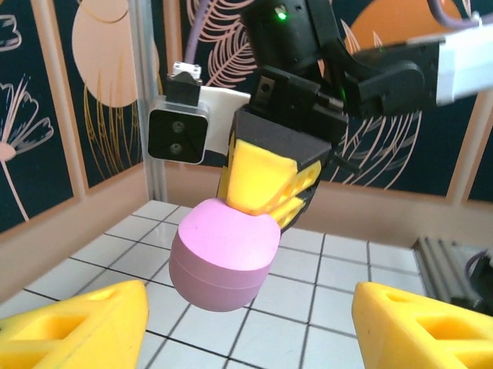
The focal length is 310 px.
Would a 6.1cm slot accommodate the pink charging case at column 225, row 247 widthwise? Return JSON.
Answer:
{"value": true}
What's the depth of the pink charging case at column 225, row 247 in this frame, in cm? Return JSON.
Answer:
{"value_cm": 12.4}
